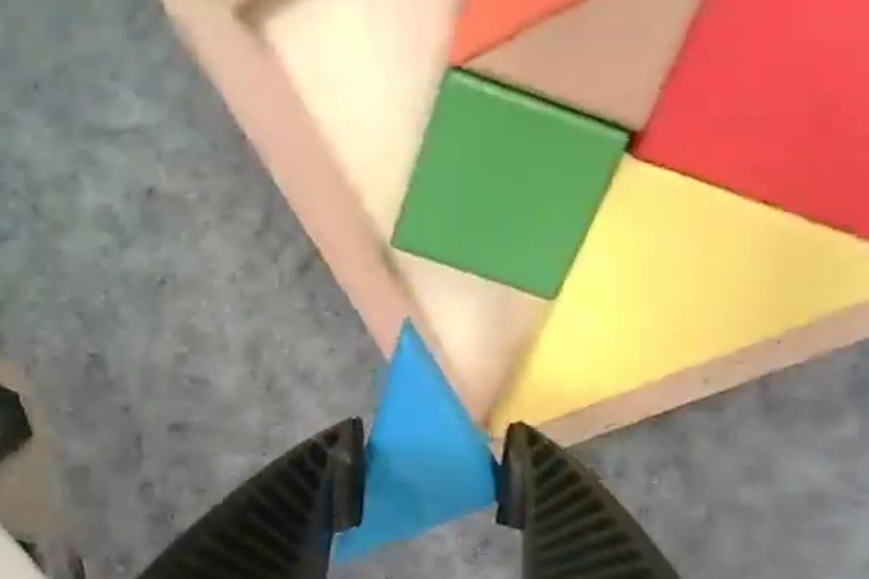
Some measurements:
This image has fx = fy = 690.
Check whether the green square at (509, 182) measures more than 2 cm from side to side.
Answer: yes
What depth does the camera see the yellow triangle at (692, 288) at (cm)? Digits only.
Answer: 14
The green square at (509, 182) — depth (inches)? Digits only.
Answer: 5
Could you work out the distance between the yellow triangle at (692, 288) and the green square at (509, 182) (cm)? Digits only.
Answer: 4
